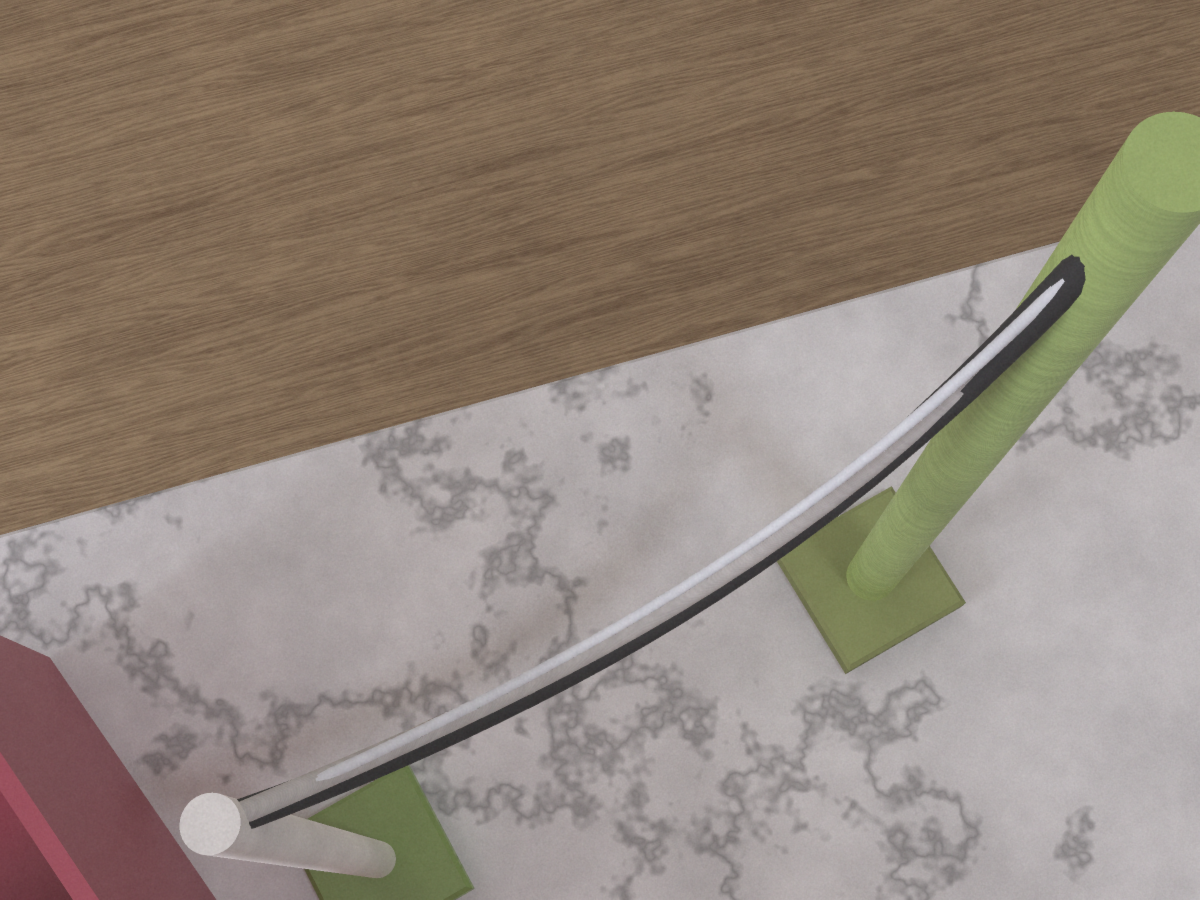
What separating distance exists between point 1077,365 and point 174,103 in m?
1.446

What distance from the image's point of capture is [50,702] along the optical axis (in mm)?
687

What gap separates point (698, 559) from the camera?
0.756 meters

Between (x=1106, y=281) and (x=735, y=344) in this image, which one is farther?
(x=735, y=344)

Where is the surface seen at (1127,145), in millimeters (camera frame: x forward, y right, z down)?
(331, 106, -61)

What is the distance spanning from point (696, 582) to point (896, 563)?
0.654 feet

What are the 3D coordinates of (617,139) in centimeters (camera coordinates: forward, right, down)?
(169.3, 1.8, -31.9)

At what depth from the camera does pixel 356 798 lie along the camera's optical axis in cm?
71.4

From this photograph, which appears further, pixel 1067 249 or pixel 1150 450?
pixel 1150 450

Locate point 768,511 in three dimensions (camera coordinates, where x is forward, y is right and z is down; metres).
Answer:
(0.761, 0.078, 0.028)

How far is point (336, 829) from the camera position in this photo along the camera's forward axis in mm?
579

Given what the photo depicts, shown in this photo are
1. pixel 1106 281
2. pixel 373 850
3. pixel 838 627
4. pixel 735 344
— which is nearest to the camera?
pixel 1106 281

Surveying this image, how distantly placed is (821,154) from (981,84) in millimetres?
185

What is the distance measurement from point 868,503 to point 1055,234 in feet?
3.287

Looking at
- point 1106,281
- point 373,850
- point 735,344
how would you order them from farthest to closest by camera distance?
point 735,344 > point 373,850 > point 1106,281

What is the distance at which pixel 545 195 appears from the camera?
5.503 feet

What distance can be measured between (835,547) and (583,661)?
270mm

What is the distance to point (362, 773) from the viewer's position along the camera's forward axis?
0.463m

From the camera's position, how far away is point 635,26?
5.669 ft

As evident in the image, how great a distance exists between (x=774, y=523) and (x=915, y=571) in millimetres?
286

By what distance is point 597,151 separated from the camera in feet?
5.544

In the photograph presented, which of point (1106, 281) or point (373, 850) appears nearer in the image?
point (1106, 281)

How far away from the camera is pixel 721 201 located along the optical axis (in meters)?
1.673
